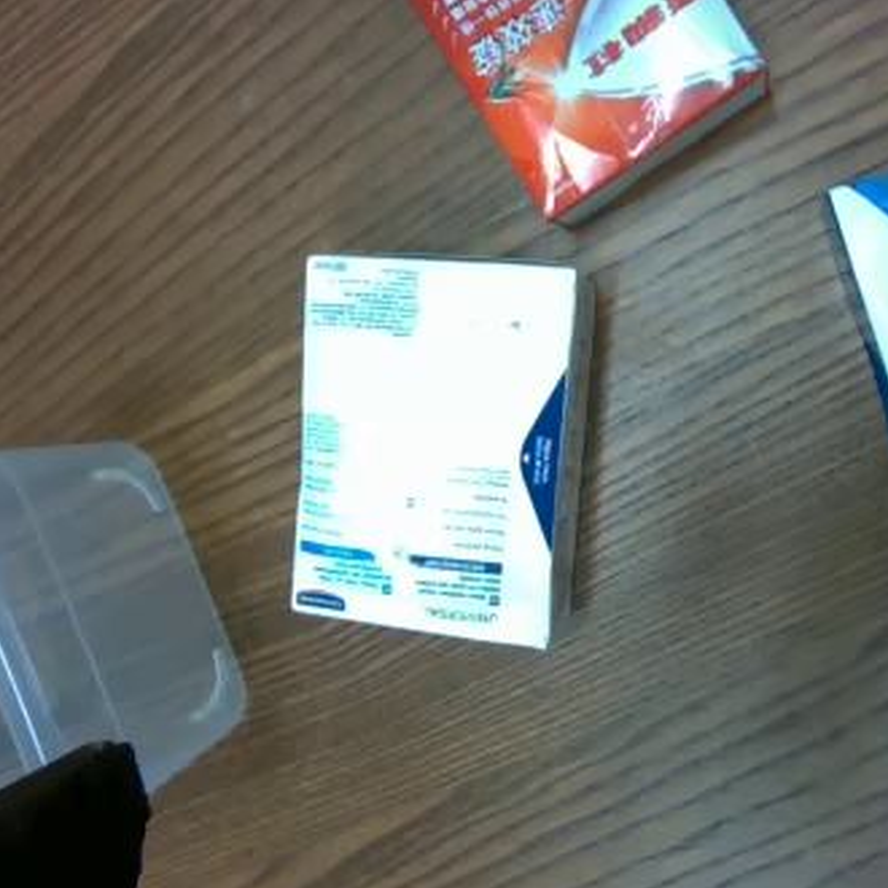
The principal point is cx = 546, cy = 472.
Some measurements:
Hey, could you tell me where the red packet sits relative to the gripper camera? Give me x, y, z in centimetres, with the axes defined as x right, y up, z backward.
1.3, 10.7, -23.3
